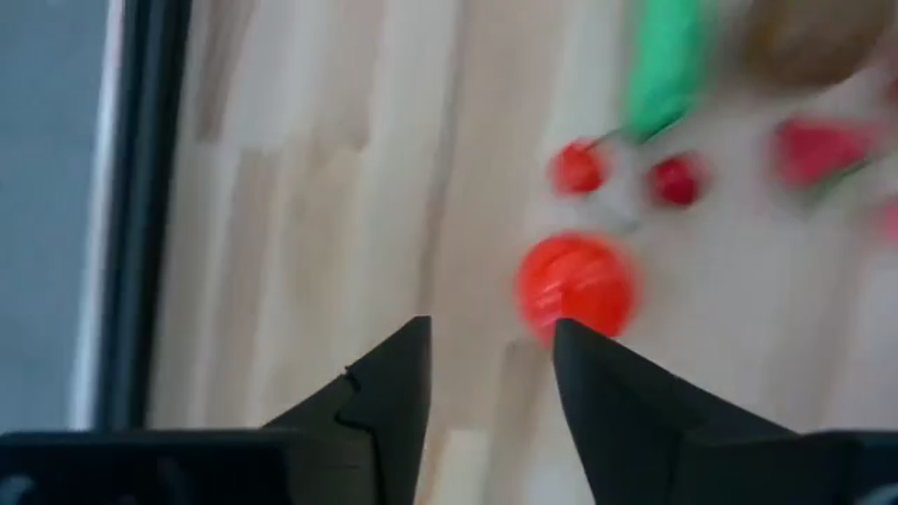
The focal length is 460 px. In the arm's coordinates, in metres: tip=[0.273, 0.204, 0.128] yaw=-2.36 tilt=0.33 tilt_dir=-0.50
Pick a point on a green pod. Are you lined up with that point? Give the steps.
Green pod: at (671, 37)
Spot straight below the gripper: (496, 285)
Gap right in the picture ≈ 0.076 m
Gap up in the picture ≈ 0.111 m
Picture right, in the arm's axes = (cos(yaw), sin(yaw)) = (cos(-2.36), sin(-2.36)) = (-0.710, -0.704)
Picture up, in the arm's axes = (-sin(yaw), cos(yaw)) = (0.704, -0.710)
Move = gap right × picture right + gap up × picture up = 0.076 × (-0.710, -0.704) + 0.111 × (0.704, -0.710) = (0.024, -0.132) m
New position = tip + move = (0.273, 0.204) + (0.024, -0.132) = (0.297, 0.072) m
Distance to move = √(0.024² + (-0.132)²) = 0.134 m
Lined up (within 0.02 m)? 0.134 ≥ 0.02, so no
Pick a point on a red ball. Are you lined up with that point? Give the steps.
Red ball: at (678, 174)
Spot straight below the gripper: (496, 285)
Gap right in the picture ≈ 0.083 m
Gap up in the picture ≈ 0.053 m
Picture right, in the arm's axes = (cos(yaw), sin(yaw)) = (cos(-2.36), sin(-2.36)) = (-0.710, -0.704)
Picture up, in the arm's axes = (-sin(yaw), cos(yaw)) = (0.704, -0.710)
Move = gap right × picture right + gap up × picture up = 0.083 × (-0.710, -0.704) + 0.053 × (0.704, -0.710) = (-0.022, -0.096) m
New position = tip + move = (0.273, 0.204) + (-0.022, -0.096) = (0.251, 0.108) m
Distance to move = √((-0.022)² + (-0.096)²) = 0.098 m
Lined up (within 0.02 m)? 0.098 ≥ 0.02, so no
